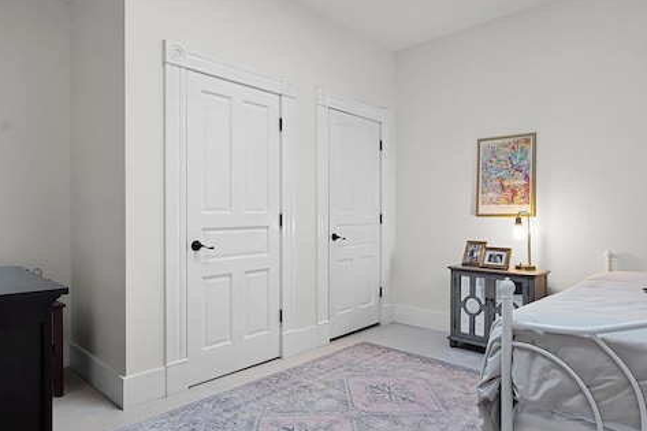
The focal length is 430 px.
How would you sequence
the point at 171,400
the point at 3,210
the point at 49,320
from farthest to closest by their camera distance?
the point at 3,210
the point at 171,400
the point at 49,320

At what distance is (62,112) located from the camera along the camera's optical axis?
336 centimetres

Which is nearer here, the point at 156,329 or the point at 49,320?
the point at 49,320

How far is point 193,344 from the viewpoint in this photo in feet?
9.28

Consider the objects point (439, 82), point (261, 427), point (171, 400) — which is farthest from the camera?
point (439, 82)

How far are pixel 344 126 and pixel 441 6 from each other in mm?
1268

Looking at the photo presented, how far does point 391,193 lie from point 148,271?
2.61 m

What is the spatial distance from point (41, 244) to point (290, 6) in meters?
2.63

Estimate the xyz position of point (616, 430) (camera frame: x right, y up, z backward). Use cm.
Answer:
(93, -69, -129)

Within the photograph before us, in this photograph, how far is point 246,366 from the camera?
3.11 meters

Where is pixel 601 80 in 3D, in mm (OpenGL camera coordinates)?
(2113, 1025, -3197)

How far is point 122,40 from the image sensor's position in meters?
2.64

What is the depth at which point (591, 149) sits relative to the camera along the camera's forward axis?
3.24 meters

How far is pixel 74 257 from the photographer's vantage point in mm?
3282

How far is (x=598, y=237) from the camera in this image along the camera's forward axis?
3.18 meters

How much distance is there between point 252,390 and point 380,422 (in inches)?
34.5

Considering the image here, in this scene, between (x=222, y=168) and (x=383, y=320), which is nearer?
(x=222, y=168)

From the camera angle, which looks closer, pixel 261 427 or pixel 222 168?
pixel 261 427

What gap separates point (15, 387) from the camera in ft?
3.66

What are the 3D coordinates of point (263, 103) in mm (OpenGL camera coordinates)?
(-445, 837, -3277)

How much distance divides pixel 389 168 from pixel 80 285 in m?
2.93

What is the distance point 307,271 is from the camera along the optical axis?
11.8 ft

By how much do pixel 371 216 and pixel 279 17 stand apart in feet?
6.37
